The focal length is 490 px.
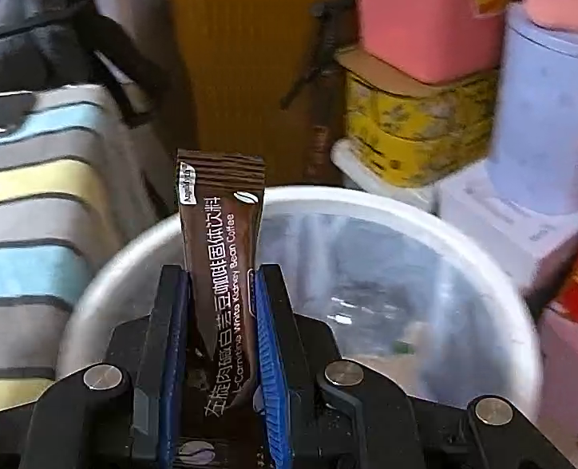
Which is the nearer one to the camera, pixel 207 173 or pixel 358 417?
pixel 358 417

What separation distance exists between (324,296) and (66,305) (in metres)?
0.18

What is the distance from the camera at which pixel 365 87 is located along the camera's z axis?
0.71 m

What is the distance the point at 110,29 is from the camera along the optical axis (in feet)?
2.01

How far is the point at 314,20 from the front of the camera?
711mm

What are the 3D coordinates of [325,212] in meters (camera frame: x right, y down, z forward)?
(0.024, -0.014, 0.324)

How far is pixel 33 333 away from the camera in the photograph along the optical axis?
241 mm

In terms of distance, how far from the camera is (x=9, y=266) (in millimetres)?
276

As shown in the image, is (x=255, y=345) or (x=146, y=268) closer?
(x=255, y=345)

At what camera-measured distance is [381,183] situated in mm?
773

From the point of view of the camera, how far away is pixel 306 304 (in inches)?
14.23

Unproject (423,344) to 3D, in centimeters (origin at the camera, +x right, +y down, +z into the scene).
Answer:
(6.9, 5.7, 24.1)

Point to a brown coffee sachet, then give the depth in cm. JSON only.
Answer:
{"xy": [222, 269], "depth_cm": 11.8}

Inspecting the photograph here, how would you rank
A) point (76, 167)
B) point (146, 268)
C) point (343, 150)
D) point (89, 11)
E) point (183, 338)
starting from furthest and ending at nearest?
point (343, 150)
point (89, 11)
point (76, 167)
point (146, 268)
point (183, 338)

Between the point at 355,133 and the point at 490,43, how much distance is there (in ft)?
0.88

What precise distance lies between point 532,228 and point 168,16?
0.62 m

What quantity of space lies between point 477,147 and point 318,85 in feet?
0.92

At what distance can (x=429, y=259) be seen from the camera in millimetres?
301
